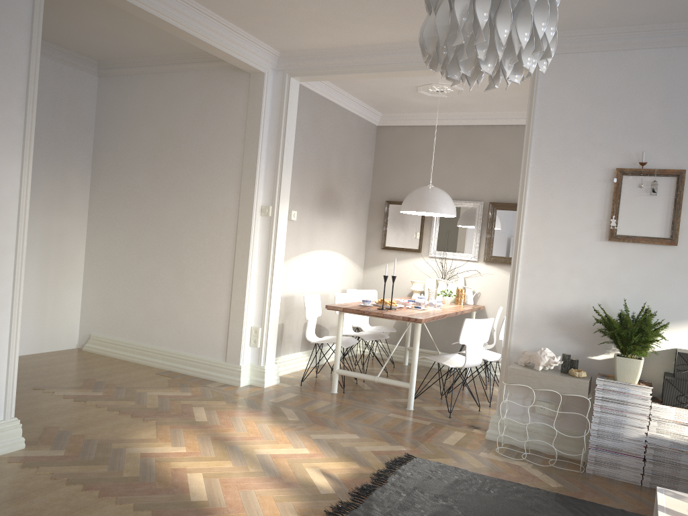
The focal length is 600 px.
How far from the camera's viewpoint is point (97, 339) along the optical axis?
18.9 feet

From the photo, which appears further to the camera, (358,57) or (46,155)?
(46,155)

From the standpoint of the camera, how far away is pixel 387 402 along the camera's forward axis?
4.90 meters

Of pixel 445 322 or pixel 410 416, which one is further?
pixel 445 322

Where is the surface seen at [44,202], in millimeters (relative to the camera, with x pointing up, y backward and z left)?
(590, -5424, 2731)

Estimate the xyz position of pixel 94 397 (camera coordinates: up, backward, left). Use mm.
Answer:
(-937, -4295, 1799)

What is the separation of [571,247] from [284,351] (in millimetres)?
2805

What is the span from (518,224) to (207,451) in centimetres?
251

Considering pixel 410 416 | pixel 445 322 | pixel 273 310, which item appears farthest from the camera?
pixel 445 322

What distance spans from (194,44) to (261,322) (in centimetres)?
225

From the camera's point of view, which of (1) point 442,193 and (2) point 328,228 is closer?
(1) point 442,193

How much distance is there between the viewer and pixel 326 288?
622 centimetres

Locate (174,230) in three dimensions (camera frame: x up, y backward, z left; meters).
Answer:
(0.34, -5.36, 1.52)

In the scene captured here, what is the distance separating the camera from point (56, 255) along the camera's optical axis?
560 centimetres

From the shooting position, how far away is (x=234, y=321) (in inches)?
198

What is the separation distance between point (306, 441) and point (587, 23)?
317 centimetres

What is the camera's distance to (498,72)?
167 centimetres

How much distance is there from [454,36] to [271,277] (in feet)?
12.2

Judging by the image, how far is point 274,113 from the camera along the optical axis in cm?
503

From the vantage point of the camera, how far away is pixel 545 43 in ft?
5.04

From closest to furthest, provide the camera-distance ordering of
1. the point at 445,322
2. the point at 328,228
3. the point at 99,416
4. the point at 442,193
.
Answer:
the point at 99,416
the point at 442,193
the point at 328,228
the point at 445,322

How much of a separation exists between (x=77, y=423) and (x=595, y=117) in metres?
3.85

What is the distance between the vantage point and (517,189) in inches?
244
